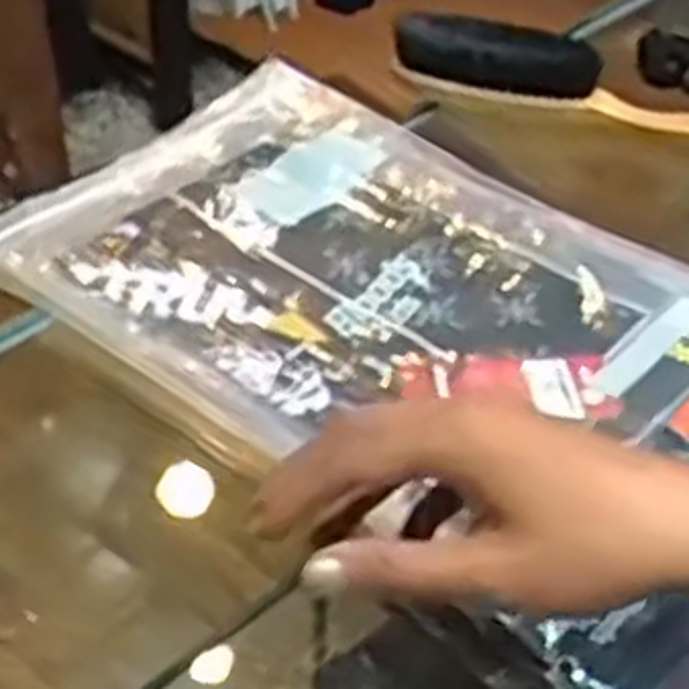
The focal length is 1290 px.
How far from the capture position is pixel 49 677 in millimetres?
1901

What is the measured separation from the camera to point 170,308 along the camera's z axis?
0.632 metres

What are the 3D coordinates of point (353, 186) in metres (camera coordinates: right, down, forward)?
(0.005, -0.086, 0.730)

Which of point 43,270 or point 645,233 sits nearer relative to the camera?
point 43,270

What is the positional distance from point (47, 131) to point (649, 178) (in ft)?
7.305

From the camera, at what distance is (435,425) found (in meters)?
0.433

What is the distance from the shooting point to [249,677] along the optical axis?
1.120m

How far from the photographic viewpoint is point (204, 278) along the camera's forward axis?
0.661 metres

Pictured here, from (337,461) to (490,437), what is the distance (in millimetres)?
56

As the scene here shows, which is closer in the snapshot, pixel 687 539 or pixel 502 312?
pixel 687 539

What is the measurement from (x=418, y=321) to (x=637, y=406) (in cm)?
11.6

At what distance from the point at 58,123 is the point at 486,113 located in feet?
7.276

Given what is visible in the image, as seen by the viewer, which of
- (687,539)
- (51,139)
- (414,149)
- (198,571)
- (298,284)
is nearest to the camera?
(687,539)

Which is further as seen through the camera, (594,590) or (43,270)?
(43,270)

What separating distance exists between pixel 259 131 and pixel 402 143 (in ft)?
0.269

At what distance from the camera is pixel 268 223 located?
0.701 m

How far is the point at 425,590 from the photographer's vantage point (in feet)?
1.411

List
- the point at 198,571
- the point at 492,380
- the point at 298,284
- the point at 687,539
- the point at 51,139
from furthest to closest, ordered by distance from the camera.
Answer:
the point at 51,139 > the point at 198,571 > the point at 298,284 > the point at 492,380 > the point at 687,539

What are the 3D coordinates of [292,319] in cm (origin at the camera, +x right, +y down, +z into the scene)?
(-2.5, -1.2, 63.2)

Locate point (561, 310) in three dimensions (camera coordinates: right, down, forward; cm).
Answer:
(10.7, -1.6, 64.4)

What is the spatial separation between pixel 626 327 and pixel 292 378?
6.56 inches

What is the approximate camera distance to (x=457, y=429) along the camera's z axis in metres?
0.430

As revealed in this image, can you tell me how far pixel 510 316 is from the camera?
2.111ft
